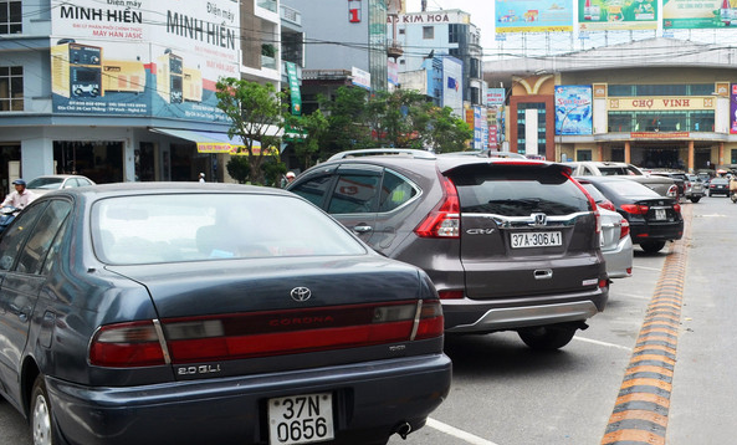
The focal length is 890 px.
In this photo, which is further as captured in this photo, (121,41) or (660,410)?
(121,41)

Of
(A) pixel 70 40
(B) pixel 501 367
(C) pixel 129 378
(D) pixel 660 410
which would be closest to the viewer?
(C) pixel 129 378

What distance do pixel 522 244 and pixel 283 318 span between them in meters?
3.23

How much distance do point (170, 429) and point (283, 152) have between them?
5967 cm

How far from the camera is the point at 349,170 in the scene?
7358 mm

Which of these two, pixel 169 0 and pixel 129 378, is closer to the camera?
pixel 129 378

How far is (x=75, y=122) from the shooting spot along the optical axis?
38747mm

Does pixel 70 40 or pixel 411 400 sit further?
pixel 70 40

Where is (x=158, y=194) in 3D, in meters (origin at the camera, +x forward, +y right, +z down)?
(4.44, -1.05, -0.14)

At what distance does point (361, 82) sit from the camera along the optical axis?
6641 centimetres

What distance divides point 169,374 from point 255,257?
777 mm

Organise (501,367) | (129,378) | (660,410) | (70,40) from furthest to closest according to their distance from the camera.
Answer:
(70,40) → (501,367) → (660,410) → (129,378)

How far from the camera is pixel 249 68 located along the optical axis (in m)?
49.5

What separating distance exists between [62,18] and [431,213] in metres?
35.9

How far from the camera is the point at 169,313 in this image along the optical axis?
11.1 feet

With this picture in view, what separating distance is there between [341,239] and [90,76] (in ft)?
121

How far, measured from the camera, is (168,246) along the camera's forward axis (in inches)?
160

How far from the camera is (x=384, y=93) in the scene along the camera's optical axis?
187ft

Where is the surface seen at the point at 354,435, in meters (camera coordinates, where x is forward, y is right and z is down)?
(3.71, -0.06, 0.89)

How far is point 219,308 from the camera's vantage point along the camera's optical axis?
346 centimetres

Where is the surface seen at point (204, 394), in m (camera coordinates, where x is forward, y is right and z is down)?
(3.36, -0.62, 0.65)

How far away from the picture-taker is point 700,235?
71.4 feet

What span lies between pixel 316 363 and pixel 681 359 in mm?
4425
